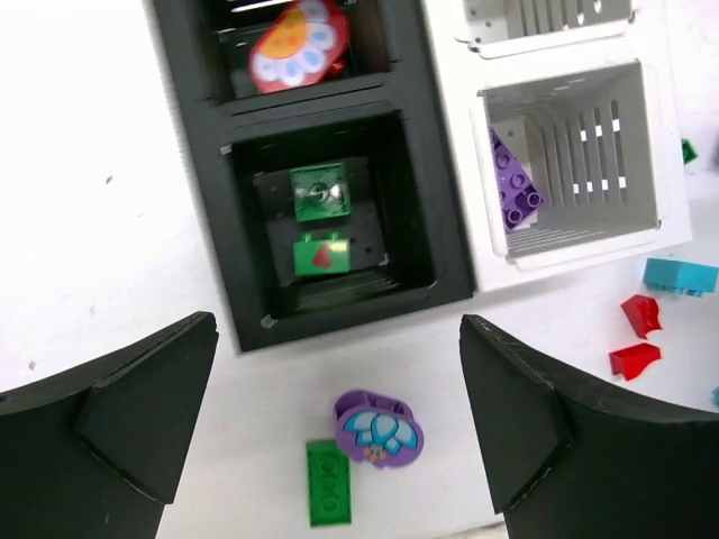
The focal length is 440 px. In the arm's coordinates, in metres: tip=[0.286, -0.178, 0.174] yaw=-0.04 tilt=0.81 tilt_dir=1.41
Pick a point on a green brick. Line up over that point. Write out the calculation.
Green brick: pixel (318, 257)
Spot straight below the gripper: (325, 300)
Error right in the image ~ -0.001 m
Error up in the image ~ 0.017 m
Image right, in the arm's axes = (cos(yaw), sin(yaw)) = (cos(-0.04), sin(-0.04)) = (0.999, -0.040)
Image up, in the arm's axes = (-sin(yaw), cos(yaw)) = (0.040, 0.999)
Move = error right * image right + error up * image up = -0.001 * (0.999, -0.040) + 0.017 * (0.040, 0.999) = (0.000, 0.017) m
New position = tip + move = (0.286, -0.178) + (0.000, 0.017) = (0.286, -0.161) m
Distance to move = sqrt(0.000**2 + 0.017**2) = 0.017 m
Already lined up (within 0.02 m)? 0.017 < 0.02, so yes
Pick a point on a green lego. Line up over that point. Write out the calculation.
Green lego: pixel (328, 466)
Spot straight below the gripper: (325, 300)
Error right in the image ~ 0.009 m
Error up in the image ~ -0.141 m
Image right, in the arm's axes = (cos(yaw), sin(yaw)) = (cos(-0.04), sin(-0.04)) = (0.999, -0.040)
Image up, in the arm's axes = (-sin(yaw), cos(yaw)) = (0.040, 0.999)
Move = error right * image right + error up * image up = 0.009 * (0.999, -0.040) + (-0.141) * (0.040, 0.999) = (0.003, -0.141) m
New position = tip + move = (0.286, -0.178) + (0.003, -0.141) = (0.289, -0.319) m
Distance to move = sqrt(0.003**2 + (-0.141)**2) = 0.141 m
Already lined up (within 0.02 m)? 0.141 >= 0.02, so no
